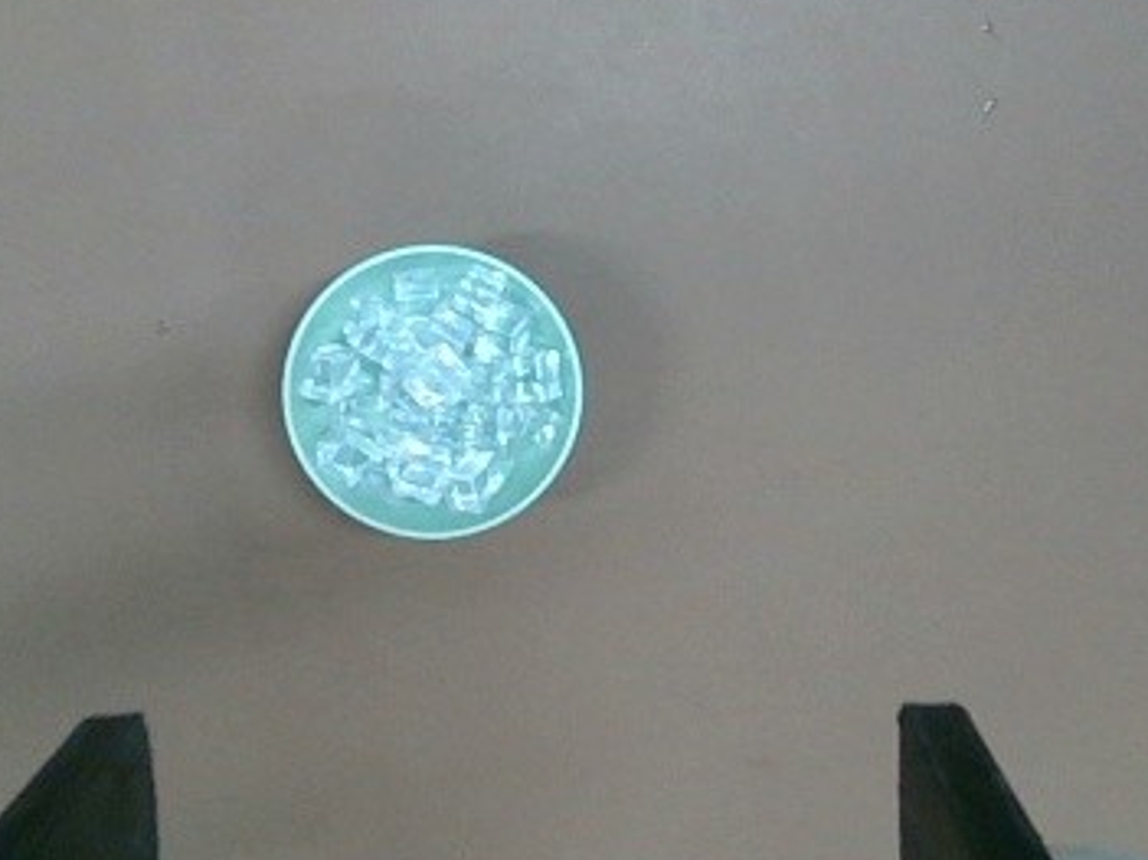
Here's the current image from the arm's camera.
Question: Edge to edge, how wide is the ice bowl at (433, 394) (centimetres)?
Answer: 13.5 centimeters

